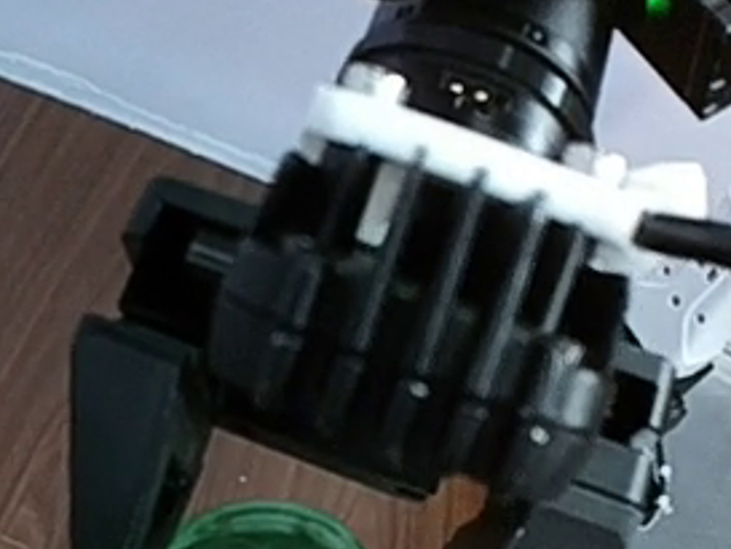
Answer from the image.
> What's the z-distance of pixel <585, 70> from the camera?
Roughly 0.185 m.
> What's the 3D distance pixel <477, 22> to pixel <378, 54>?
My estimate is 0.022 m.
> Tell me the distance from the viewpoint to pixel <148, 311>.
I'd say 0.153 m.
> Tell me the distance between pixel <585, 70> and pixel <148, 311>.
I get 0.103 m.
